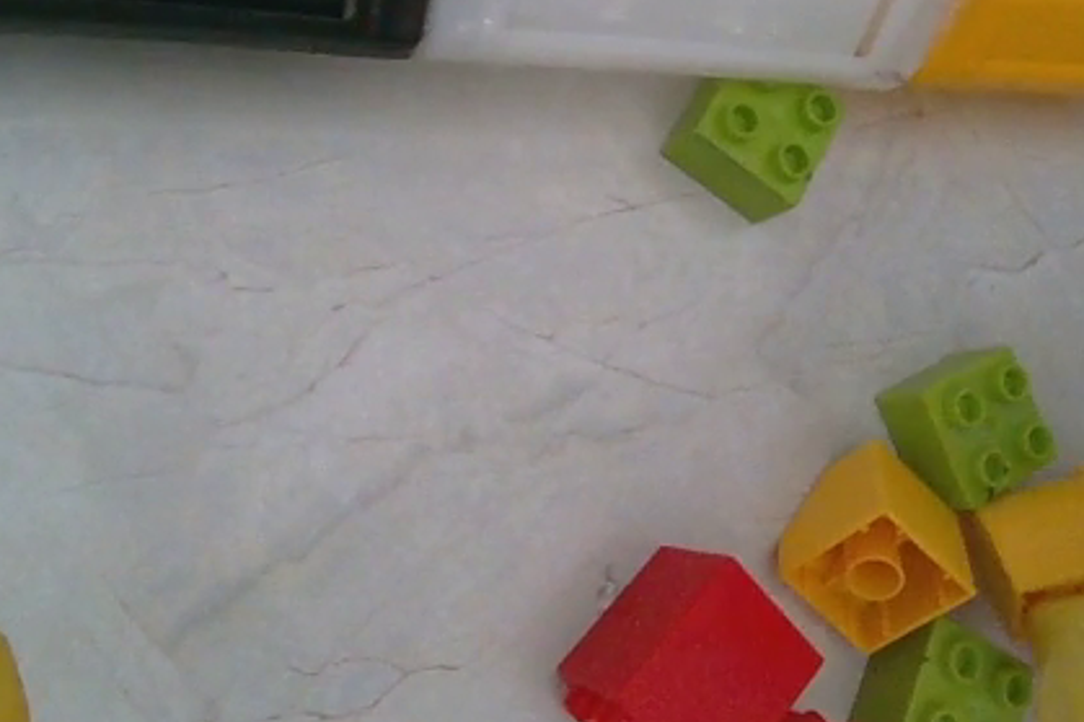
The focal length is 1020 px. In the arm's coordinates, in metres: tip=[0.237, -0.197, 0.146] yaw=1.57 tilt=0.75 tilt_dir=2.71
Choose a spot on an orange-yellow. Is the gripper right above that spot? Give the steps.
Orange-yellow: pixel (878, 547)
Where the gripper would land: (301, 591)
Offset right in the picture: about 0.127 m
Offset up in the picture: about 0.007 m
Picture right, in the arm's axes = (cos(yaw), sin(yaw)) = (cos(1.57), sin(1.57)) = (0.001, 1.000)
Picture up, in the arm's axes = (-sin(yaw), cos(yaw)) = (-1.000, 0.001)
Move = offset right * picture right + offset up * picture up = 0.127 * (0.001, 1.000) + 0.007 * (-1.000, 0.001) = (-0.007, 0.127) m
New position = tip + move = (0.237, -0.197) + (-0.007, 0.127) = (0.230, -0.070) m
Distance to move = sqrt((-0.007)^2 + 0.127^2) = 0.127 m
Lined up (within 0.02 m)? 0.127 >= 0.02, so no
